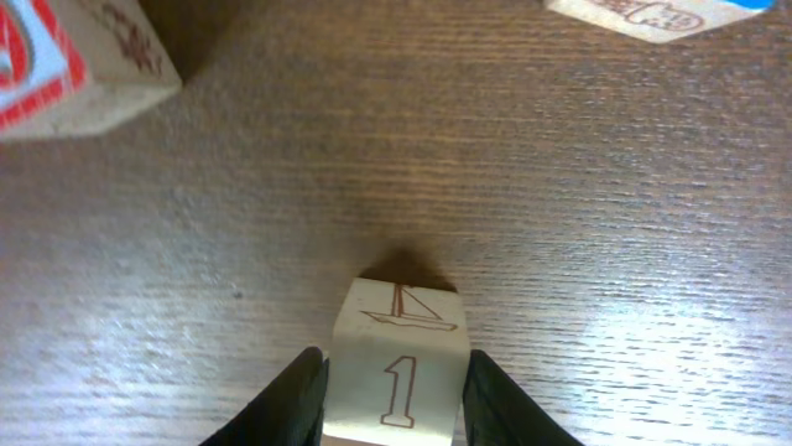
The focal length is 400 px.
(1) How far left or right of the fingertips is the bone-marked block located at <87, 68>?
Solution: 5.8 cm left.
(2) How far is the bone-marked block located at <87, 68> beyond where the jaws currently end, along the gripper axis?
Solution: Approximately 0.9 cm.
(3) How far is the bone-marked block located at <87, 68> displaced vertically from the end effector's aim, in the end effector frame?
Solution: Go 6.6 cm up.
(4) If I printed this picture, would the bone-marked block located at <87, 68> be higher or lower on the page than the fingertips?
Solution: In the picture, the bone-marked block located at <87, 68> appears higher than the fingertips.
